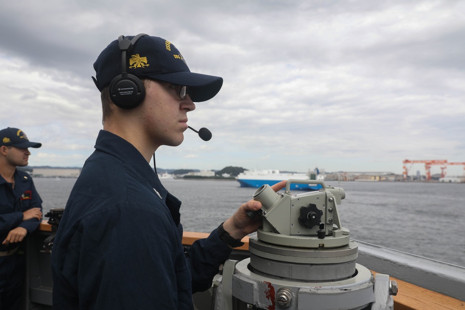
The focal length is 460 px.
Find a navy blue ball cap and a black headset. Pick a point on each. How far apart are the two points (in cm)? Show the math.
Navy blue ball cap: pixel (155, 67), depth ~ 104.4 cm
Black headset: pixel (127, 82), depth ~ 100.5 cm
Difference in the image plane ~ 6.7 cm
Depth difference = 104.4 - 100.5 = 3.9 cm
Distance = sqrt(difference in the image plane**2 + depth difference**2) = sqrt(6.7**2 + 3.9**2) = 7.8 cm
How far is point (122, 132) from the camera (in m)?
1.05
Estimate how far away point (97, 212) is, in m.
0.85
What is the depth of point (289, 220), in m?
1.15
